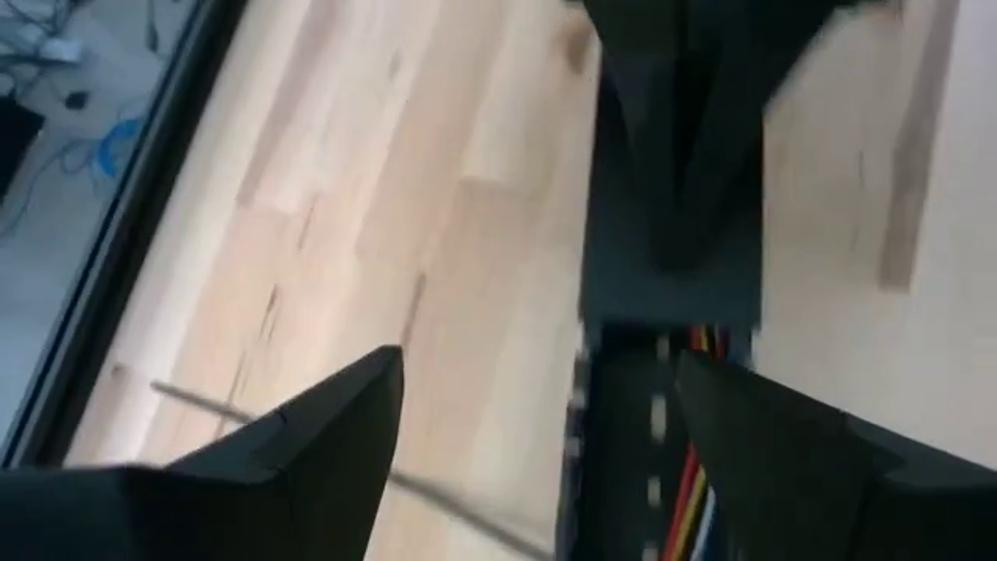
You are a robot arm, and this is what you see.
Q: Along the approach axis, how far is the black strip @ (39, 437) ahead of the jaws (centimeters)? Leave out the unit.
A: 11.9
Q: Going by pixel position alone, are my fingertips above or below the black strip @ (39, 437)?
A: above
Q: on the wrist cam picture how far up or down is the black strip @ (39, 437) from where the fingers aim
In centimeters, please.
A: 10.7 down
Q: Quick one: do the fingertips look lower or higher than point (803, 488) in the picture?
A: higher
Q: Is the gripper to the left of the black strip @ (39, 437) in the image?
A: no
